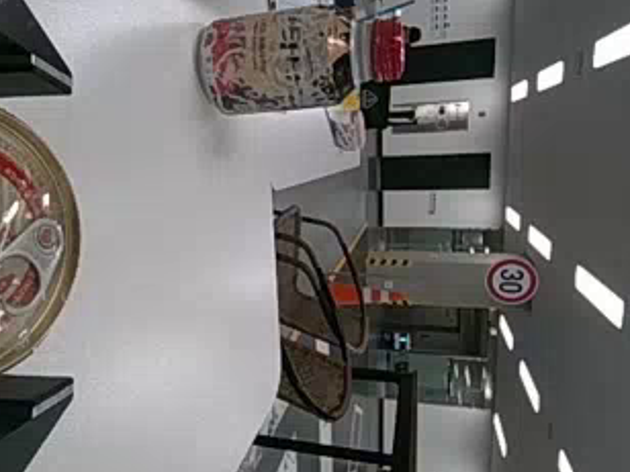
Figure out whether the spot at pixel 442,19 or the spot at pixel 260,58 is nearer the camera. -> The spot at pixel 260,58 is closest.
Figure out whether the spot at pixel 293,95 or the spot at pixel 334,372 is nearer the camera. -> The spot at pixel 293,95 is closest.
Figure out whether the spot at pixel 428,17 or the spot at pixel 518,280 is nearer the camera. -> The spot at pixel 518,280 is closest.
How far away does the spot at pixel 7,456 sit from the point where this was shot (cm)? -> The depth is 11 cm.
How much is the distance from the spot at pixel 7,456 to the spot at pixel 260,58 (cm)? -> The distance is about 25 cm.
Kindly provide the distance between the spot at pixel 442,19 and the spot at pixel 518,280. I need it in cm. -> I get 576 cm.
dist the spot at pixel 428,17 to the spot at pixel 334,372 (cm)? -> Somewhere around 822 cm.
